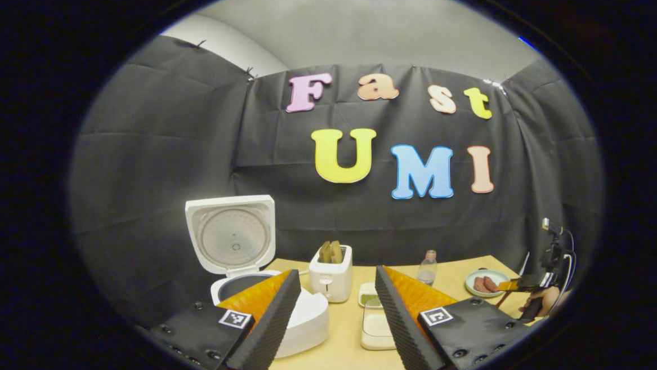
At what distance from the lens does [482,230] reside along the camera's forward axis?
71.3 cm

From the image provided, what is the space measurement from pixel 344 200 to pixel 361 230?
206 mm

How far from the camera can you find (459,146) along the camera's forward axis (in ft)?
2.652

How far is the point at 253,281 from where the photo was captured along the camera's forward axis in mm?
449

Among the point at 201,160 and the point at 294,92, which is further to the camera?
the point at 294,92

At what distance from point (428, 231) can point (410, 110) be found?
31.19 inches

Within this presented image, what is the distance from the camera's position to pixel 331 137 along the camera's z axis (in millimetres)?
949

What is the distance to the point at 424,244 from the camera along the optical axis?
84.3cm

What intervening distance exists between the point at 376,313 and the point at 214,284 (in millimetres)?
512

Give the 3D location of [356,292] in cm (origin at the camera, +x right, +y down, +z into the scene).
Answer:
(10.7, 47.5, 57.9)

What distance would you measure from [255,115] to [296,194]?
0.661 m

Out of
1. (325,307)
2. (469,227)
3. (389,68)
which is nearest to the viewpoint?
(325,307)

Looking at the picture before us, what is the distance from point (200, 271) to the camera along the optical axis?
71.2 cm

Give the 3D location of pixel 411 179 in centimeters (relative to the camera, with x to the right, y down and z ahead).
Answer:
(43.6, -3.4, 87.1)

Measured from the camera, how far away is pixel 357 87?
95.0 cm

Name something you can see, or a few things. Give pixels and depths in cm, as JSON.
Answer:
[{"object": "toaster", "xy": [331, 277], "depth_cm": 50.6}, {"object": "open rice cooker", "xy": [243, 252], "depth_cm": 47.4}]

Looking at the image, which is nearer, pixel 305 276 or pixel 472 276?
pixel 472 276

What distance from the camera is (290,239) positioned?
3.158 feet
